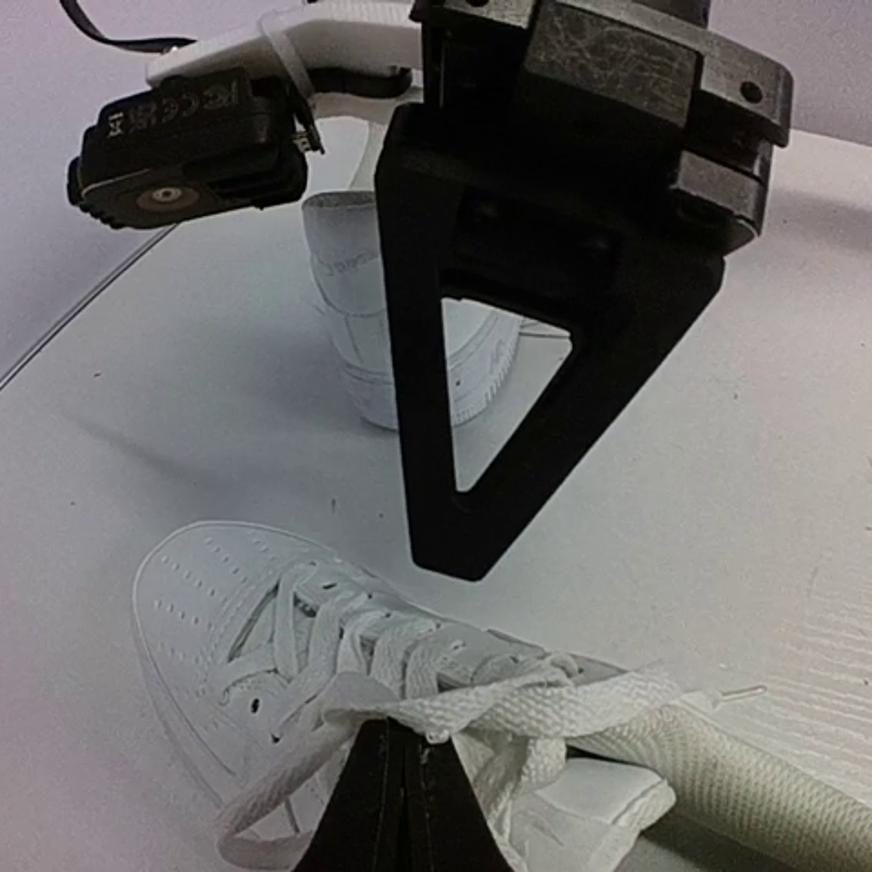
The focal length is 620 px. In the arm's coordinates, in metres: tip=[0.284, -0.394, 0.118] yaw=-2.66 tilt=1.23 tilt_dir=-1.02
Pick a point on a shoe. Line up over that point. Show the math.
Shoe: pixel (273, 645)
Spot straight below the gripper: (479, 822)
Offset right in the image ≈ -0.046 m
Offset up in the image ≈ 0.038 m
Image right, in the arm's axes = (cos(yaw), sin(yaw)) = (cos(-2.66), sin(-2.66)) = (-0.886, -0.463)
Image up, in the arm's axes = (-sin(yaw), cos(yaw)) = (0.463, -0.886)
Move = offset right × image right + offset up × image up = -0.046 × (-0.886, -0.463) + 0.038 × (0.463, -0.886) = (0.058, -0.012) m
New position = tip + move = (0.284, -0.394) + (0.058, -0.012) = (0.342, -0.406) m
Length of the move = √(0.058² + (-0.012)²) = 0.059 m
Lined up before the move (within 0.02 m)? 0.059 ≥ 0.02, so no
